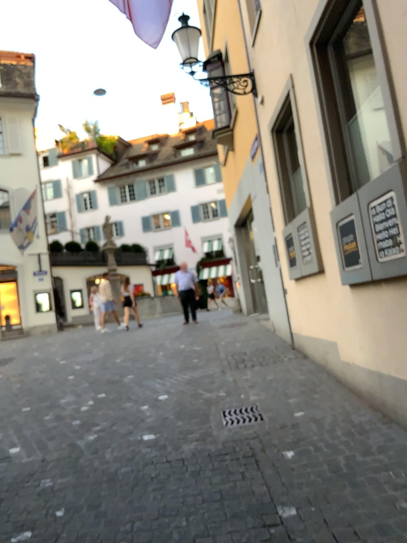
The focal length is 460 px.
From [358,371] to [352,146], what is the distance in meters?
2.05

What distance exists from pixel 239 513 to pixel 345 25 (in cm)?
392

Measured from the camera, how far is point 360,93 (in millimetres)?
4125

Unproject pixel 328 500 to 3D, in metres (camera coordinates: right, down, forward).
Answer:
(0.74, 1.37, 2.68)

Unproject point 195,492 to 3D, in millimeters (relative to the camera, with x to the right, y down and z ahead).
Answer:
(-48, 1442, 2922)

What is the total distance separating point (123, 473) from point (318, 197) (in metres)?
3.12

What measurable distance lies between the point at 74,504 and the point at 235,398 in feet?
7.48

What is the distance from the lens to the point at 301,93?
4699 mm

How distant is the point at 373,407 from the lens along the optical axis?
13.0ft

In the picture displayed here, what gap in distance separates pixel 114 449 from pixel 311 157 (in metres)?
3.30

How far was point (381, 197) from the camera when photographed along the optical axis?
3186mm

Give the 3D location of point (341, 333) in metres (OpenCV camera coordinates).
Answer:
(1.39, 0.67, 4.59)

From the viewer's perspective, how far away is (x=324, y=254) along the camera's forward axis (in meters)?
4.74

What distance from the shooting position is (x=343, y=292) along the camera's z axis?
172 inches

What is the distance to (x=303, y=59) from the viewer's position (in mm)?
4457

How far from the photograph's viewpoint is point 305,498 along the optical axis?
108 inches

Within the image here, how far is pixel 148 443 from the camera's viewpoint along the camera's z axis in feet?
12.4

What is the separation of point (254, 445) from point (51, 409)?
2385mm
